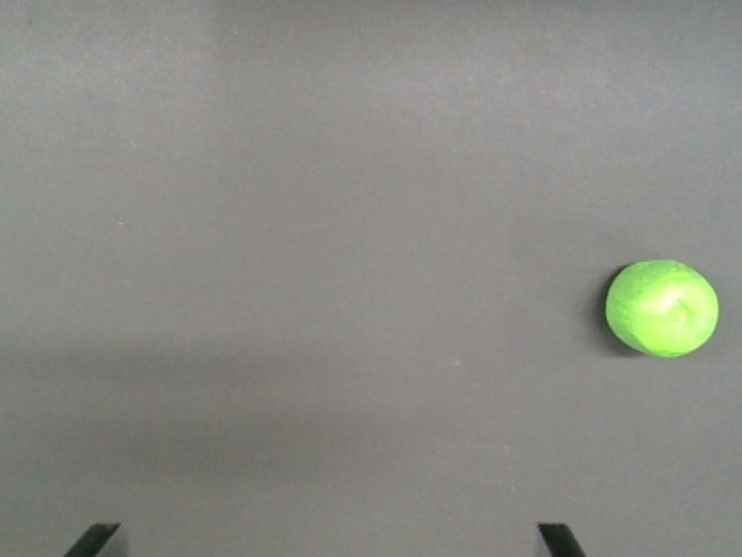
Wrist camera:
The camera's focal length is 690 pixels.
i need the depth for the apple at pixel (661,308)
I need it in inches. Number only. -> 18.9
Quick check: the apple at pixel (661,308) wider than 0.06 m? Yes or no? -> Yes.
